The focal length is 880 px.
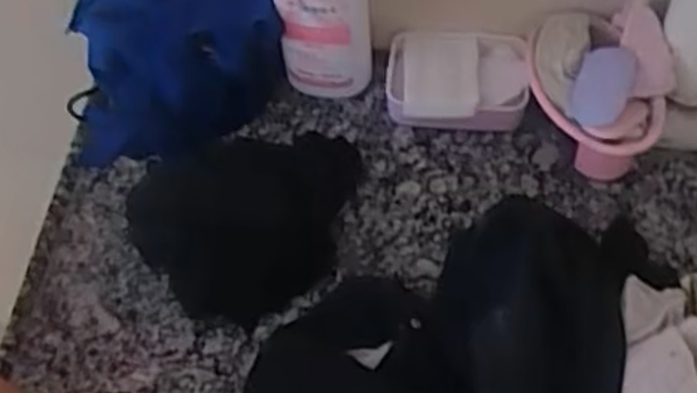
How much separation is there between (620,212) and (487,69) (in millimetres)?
182

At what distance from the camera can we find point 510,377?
0.561 meters

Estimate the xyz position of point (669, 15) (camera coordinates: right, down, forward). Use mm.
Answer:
(265, -150, 711)

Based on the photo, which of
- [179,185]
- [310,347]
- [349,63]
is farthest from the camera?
[349,63]

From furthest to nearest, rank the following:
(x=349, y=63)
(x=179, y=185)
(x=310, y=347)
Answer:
(x=349, y=63) > (x=179, y=185) > (x=310, y=347)

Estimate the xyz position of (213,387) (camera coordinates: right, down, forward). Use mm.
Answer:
(-102, 146, 684)

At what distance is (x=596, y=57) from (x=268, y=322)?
34.5 centimetres

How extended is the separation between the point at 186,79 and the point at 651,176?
41.4 cm

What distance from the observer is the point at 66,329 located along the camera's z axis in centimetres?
71.9

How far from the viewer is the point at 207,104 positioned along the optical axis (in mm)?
779

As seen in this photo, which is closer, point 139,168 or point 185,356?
point 185,356

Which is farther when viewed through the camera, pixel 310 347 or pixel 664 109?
pixel 664 109

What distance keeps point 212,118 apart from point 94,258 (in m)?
0.154

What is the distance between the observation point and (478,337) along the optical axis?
1.926 ft

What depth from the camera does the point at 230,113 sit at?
782mm

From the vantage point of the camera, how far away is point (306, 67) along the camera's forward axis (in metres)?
0.797

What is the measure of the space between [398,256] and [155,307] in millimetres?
200

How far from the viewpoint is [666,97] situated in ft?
2.375

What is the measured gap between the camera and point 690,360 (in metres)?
0.604

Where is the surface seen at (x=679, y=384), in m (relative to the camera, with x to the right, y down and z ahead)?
(0.232, 0.132, 0.599)

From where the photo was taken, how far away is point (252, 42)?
0.759 metres

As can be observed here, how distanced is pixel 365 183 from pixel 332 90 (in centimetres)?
9.9

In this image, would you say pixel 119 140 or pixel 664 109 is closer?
pixel 664 109
